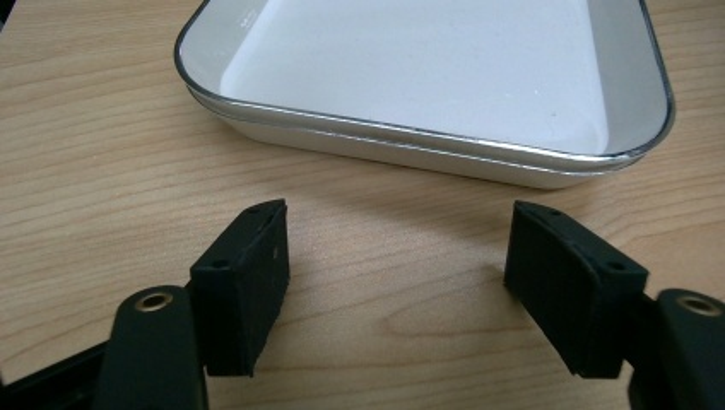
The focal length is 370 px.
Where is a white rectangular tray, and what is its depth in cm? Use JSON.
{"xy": [428, 77], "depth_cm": 14.8}
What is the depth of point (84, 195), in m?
0.126
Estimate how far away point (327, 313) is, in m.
0.108
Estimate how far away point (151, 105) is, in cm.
14.7
